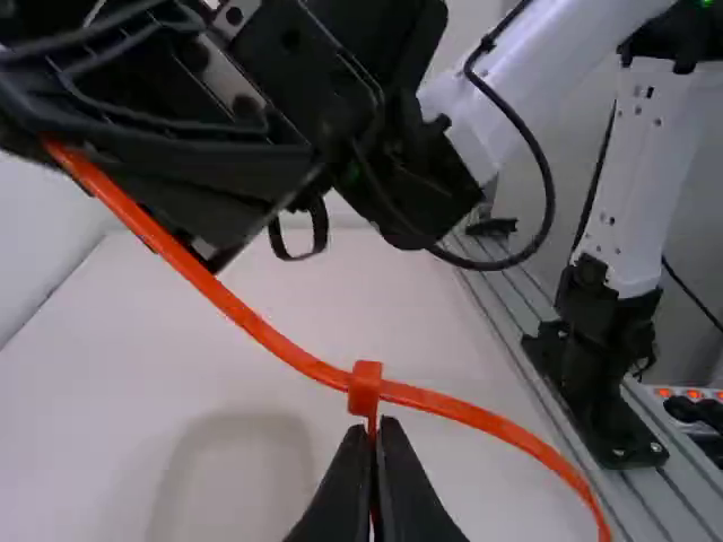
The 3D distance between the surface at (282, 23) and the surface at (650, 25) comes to 302 millimeters.
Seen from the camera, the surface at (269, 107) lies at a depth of 136 millimeters.
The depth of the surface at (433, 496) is 61 millimeters.
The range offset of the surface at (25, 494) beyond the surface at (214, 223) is 262 millimeters.
